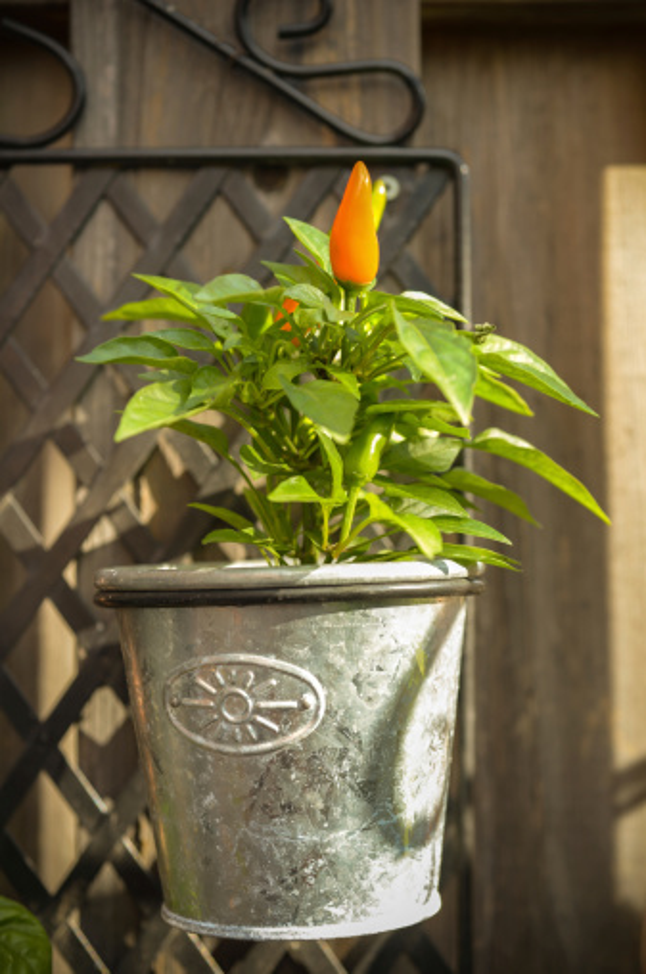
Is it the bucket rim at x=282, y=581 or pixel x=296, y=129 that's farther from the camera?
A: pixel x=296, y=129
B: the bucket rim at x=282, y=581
A
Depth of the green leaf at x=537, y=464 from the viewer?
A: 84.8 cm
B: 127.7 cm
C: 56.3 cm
C
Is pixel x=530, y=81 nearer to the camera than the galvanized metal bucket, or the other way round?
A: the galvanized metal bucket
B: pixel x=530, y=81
A
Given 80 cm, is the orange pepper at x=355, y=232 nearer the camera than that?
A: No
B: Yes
B
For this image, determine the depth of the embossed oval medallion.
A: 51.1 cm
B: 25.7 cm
A
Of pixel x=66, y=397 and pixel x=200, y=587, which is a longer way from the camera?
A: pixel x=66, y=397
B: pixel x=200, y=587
A
